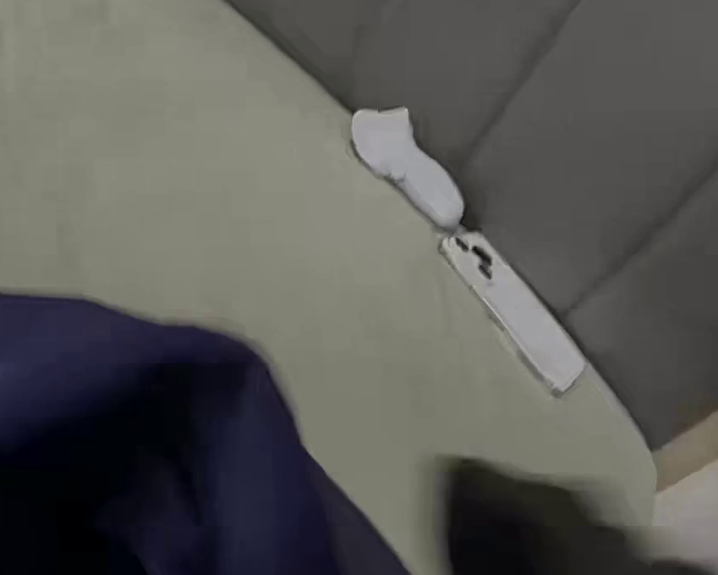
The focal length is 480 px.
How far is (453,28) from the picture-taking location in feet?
1.28

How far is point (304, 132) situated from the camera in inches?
15.90

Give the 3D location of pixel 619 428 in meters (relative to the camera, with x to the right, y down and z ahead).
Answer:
(0.228, 0.120, 0.373)

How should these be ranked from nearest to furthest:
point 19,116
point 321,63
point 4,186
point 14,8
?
point 4,186, point 19,116, point 14,8, point 321,63

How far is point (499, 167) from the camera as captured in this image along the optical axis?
40.6 centimetres

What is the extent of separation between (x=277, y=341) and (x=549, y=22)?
326 mm

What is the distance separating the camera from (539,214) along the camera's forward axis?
1.298 ft

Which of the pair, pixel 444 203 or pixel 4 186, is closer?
pixel 4 186

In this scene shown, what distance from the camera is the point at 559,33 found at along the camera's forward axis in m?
0.34

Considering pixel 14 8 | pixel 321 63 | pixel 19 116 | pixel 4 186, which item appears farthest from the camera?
pixel 321 63

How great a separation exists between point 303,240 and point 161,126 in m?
0.13

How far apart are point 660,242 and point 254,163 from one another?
31.9 cm

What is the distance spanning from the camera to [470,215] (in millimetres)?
437

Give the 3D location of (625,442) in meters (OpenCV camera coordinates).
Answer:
(0.232, 0.130, 0.366)

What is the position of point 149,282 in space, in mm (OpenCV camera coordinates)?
(-103, -2, 223)

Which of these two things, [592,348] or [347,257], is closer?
[347,257]

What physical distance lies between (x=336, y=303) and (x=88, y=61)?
0.28m

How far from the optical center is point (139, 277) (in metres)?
0.22

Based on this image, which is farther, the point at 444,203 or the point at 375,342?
the point at 444,203

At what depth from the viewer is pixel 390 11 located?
421 millimetres

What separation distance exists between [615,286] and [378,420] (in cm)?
24.3

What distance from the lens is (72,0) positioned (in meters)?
0.36

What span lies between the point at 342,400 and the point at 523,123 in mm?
278
